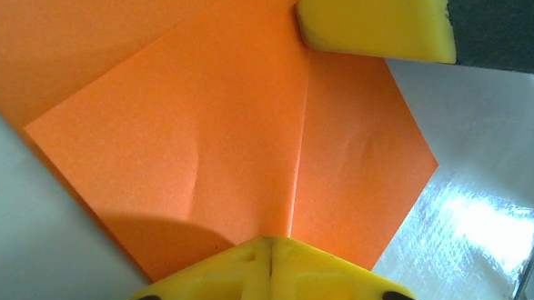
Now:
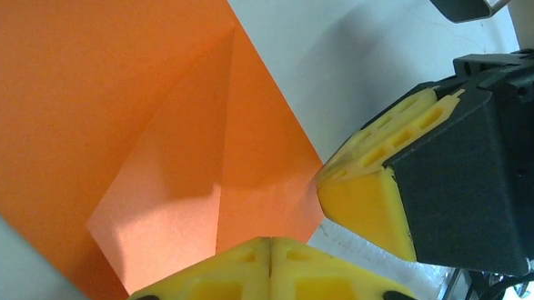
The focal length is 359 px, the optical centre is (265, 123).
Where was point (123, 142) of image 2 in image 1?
[194, 48]
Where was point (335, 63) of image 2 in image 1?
hidden
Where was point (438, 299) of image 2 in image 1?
[512, 297]
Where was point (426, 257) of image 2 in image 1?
moved
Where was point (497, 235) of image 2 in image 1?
out of view
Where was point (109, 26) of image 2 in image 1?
out of view
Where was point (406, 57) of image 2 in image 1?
hidden
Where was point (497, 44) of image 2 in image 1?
out of view
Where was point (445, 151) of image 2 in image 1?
out of view
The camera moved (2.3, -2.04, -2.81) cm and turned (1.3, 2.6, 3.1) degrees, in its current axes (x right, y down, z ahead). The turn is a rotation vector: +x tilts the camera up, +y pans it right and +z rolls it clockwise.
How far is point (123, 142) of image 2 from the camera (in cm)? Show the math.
Match in image 1: (194, 48)
Lens distortion: small
With the camera's turn undone = (194, 48) rotated by (-1.3, -2.6, -3.1) degrees = (173, 60)
Disparity in y = 60 - 142 = -82 px
Pixels from centre = 60 - 123 = -63 px
Depth = (focal length × move down - pixels from centre × move ahead) / disparity = (359 × (-2.04) - (-63) × (-2.81)) / (-82) = (-732.36 - 177.03) / (-82) = -909.39 / (-82) = 11.1 cm
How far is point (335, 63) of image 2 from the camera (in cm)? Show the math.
Match in image 1: hidden, so can't triangulate
Depth by eye ≈ 17.7 cm
